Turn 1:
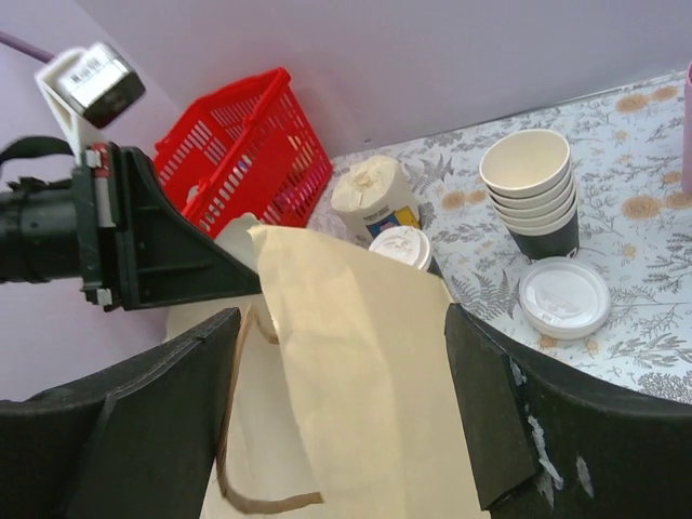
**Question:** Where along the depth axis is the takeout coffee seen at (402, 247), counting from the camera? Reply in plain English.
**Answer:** 543 millimetres or so.

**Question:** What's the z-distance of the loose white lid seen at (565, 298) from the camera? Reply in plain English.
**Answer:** 481 millimetres, roughly.

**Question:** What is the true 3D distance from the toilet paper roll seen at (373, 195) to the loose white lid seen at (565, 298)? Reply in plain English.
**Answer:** That's roughly 294 millimetres.

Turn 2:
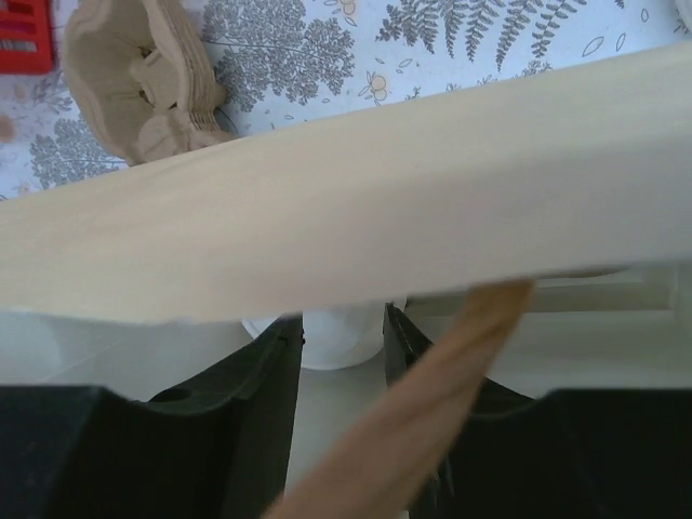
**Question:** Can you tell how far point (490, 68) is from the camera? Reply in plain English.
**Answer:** Around 261 millimetres.

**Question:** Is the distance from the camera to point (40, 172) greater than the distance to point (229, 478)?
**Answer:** yes

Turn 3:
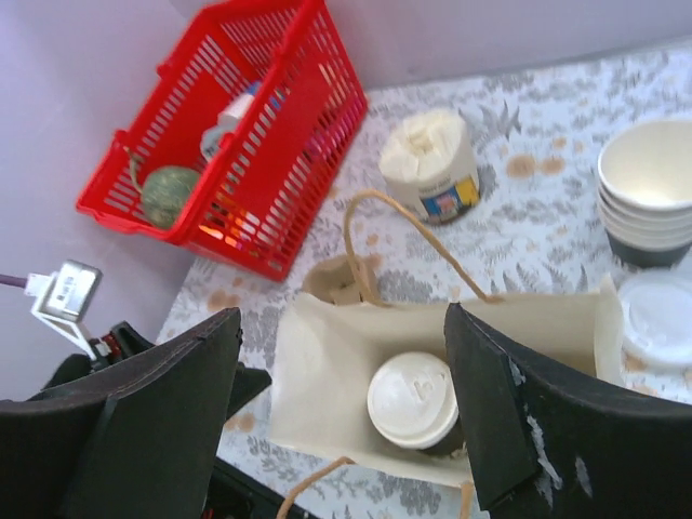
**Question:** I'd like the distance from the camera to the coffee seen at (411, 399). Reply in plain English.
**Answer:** 387 millimetres.

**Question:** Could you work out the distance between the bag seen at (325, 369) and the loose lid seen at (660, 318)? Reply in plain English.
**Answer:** Just about 332 millimetres.

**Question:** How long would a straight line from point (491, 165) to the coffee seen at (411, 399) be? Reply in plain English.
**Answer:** Close to 386 millimetres.

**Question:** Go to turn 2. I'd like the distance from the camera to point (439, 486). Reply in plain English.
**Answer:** I'd say 65 millimetres.

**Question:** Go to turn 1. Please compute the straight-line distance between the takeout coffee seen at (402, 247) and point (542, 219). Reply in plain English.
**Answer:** My estimate is 168 millimetres.

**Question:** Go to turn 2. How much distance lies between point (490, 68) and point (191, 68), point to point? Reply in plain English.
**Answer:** Straight line: 189 millimetres.

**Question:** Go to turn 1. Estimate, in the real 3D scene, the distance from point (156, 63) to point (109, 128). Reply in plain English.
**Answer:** 183 millimetres or so.

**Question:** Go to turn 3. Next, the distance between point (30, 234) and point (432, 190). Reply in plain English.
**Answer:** roughly 629 millimetres

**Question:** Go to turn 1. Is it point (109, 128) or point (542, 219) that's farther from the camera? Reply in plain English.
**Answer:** Point (109, 128) is the farther one.

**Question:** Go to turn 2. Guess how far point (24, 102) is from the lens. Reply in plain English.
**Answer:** It's 428 millimetres away.

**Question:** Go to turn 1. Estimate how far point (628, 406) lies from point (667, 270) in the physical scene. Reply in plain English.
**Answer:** I get 513 millimetres.

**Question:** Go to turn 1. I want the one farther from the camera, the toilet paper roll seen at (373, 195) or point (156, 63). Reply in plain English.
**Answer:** Point (156, 63), it's more distant.

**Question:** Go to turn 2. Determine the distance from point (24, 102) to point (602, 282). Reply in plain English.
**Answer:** 539 millimetres

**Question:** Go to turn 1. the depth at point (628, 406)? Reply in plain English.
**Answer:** That's 64 millimetres.

